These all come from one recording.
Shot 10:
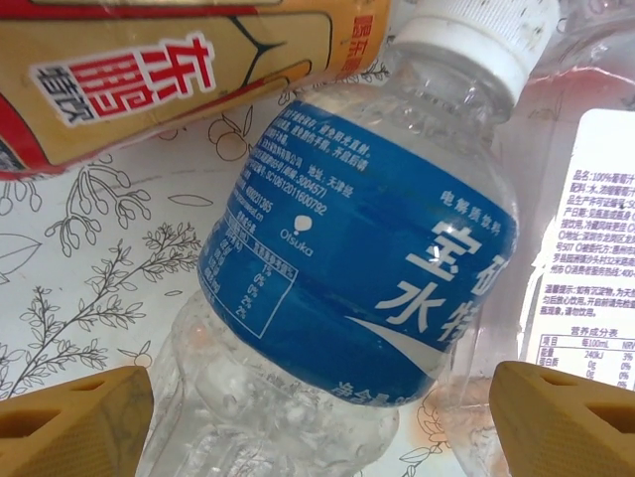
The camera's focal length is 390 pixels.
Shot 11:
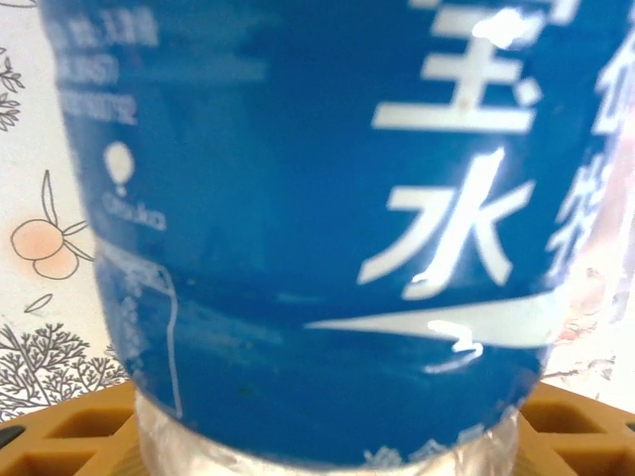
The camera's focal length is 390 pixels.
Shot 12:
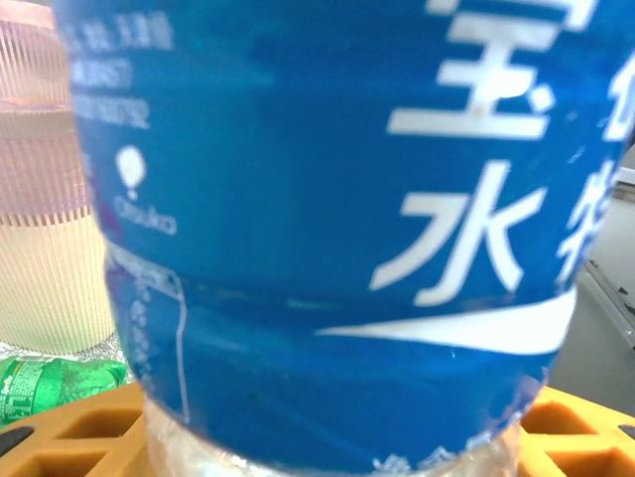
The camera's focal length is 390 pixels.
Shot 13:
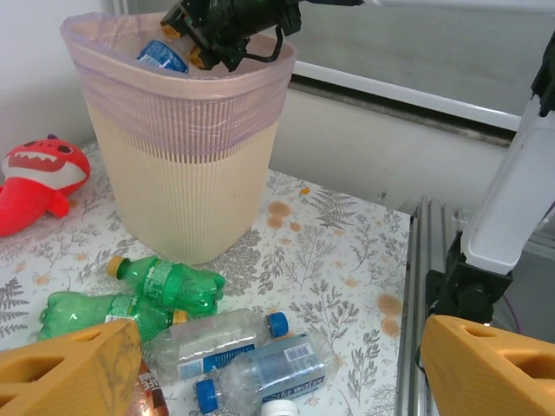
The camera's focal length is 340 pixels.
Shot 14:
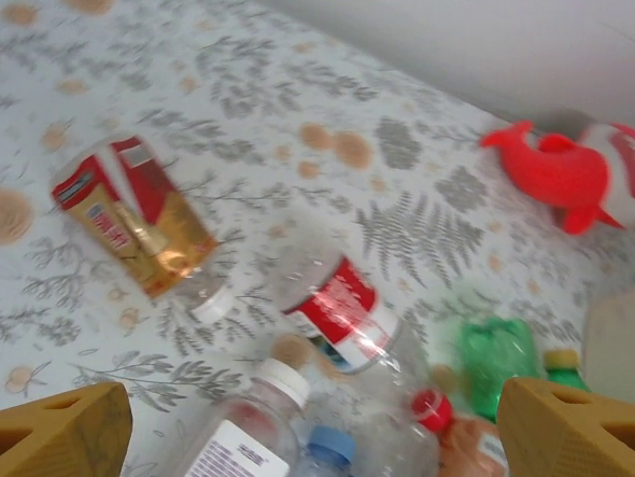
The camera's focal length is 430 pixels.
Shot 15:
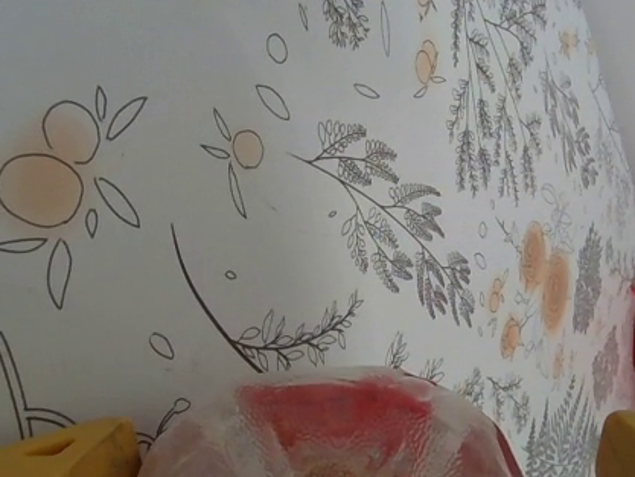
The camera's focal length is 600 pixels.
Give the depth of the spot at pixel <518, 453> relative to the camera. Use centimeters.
Its depth is about 26.7 centimetres.
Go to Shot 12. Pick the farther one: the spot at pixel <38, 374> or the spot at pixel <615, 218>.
That's the spot at pixel <615, 218>.
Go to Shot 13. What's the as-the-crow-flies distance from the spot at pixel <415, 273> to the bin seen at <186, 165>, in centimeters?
Around 43.0 centimetres.
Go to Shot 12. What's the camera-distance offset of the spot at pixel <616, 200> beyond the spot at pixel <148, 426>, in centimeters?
It's 76.7 centimetres deeper.
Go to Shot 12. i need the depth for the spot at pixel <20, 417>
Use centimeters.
The camera is 35.0 centimetres from the spot at pixel <20, 417>.
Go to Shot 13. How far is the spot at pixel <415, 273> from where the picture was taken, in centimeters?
About 59.1 centimetres from the camera.
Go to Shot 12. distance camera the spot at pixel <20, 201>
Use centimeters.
29.6 centimetres or so.
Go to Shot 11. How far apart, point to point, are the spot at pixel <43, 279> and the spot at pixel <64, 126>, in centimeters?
I get 3.7 centimetres.
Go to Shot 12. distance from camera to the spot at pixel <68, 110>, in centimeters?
It's 27.2 centimetres away.
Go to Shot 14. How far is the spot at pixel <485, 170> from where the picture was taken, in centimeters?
Depth: 49.7 centimetres.
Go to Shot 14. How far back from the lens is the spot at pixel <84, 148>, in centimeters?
Depth: 30.6 centimetres.
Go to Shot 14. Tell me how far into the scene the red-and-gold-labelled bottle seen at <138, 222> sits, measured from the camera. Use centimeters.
Looks like 24.4 centimetres.
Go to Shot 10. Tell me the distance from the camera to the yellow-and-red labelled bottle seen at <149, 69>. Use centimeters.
The depth is 6.8 centimetres.
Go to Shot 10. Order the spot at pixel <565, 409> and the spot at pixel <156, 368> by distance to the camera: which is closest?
The closer one is the spot at pixel <565, 409>.
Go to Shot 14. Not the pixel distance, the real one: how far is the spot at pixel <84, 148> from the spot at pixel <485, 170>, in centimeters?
That's roughly 41.4 centimetres.
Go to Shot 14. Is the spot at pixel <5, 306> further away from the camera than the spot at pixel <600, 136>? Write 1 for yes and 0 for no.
0
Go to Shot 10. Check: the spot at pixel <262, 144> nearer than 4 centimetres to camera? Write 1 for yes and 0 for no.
0
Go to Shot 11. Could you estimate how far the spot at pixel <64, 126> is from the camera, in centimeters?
I'd say 7.5 centimetres.
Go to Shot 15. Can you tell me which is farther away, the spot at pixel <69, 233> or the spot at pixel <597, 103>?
The spot at pixel <597, 103>.
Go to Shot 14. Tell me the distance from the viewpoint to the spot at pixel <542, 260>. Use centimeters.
Roughly 49.0 centimetres.
